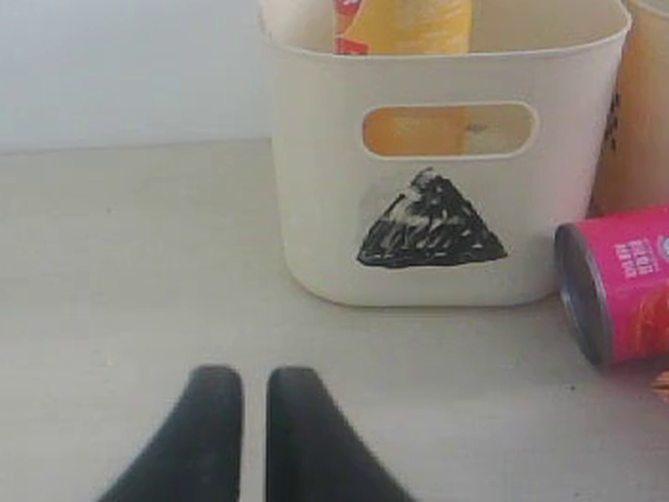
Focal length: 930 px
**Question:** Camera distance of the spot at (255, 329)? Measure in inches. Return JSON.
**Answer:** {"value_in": 19.0}

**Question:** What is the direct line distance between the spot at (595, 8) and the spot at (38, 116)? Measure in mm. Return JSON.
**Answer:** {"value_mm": 388}

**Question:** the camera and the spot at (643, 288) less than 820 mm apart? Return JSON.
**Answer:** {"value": true}

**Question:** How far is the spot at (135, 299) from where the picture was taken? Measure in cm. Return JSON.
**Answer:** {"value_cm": 50.6}

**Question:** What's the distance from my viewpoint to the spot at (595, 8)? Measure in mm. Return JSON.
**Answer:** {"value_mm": 500}

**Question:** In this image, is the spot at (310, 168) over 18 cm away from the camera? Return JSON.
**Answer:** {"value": true}

